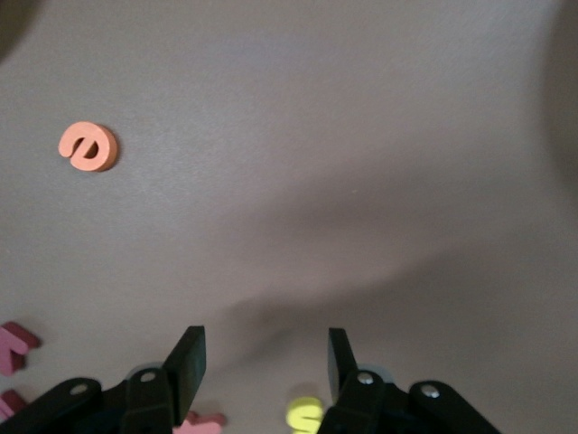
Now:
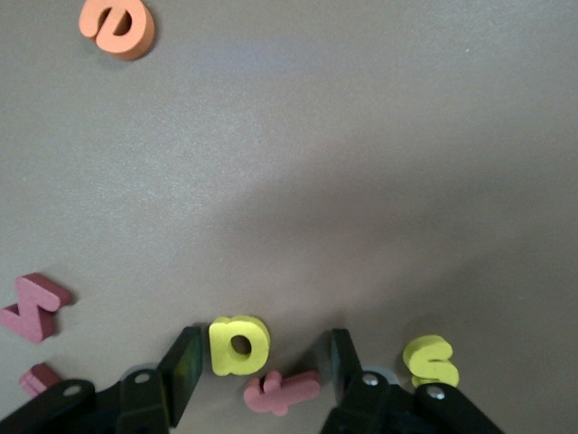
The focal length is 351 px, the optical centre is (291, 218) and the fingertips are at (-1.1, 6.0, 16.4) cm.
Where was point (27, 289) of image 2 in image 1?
[3, 336]
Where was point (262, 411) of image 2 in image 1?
out of view
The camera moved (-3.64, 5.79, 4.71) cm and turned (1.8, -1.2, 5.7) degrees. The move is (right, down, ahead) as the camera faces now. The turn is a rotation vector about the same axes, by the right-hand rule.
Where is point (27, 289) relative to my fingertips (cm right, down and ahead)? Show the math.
In image 1: (3, 336)
Lens distortion: small
Corrected for the turn = (3, 336) rotated by (-1.8, 1.2, -5.7) degrees = (25, 374)
Shift in y = 374 − 289 = 85 px
Pixels from centre = 374 − 218 = 156 px
Depth = (focal length × move down − pixels from centre × move ahead) ÷ shift = (351 × 5.79 − 156 × 4.71) ÷ 85 = (2032.29 − 734.76) ÷ 85 = 1297.53 ÷ 85 = 15.3 cm
Right of the camera ≈ -11.7 cm
Down from the camera ≈ 3.2 cm
Offset = (right, down, depth) − fingertips = (-11.7, 3.2, 15.3) − (-1.1, 6.0, 16.4) = (-10.6, -2.8, -1.1) cm
Is that point where the fingertips would close? no
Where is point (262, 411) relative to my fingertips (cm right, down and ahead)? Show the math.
In image 1: out of view, so can't triangulate
Estimated depth ≈ 15.1 cm
Right of the camera = (x − centre x) × depth ÷ focal length = (262 − 291) × 15.1 ÷ 351 = -1.2 cm
Down from the camera = (y − centre y) × depth ÷ focal length = (411 − 218) × 15.1 ÷ 351 = 8.3 cm
Offset = (right, down, depth) − fingertips = (-1.2, 8.3, 15.1) − (-1.1, 6.0, 16.4) = (-0.1, 2.3, -1.3) cm
Is that point where the fingertips would close? no
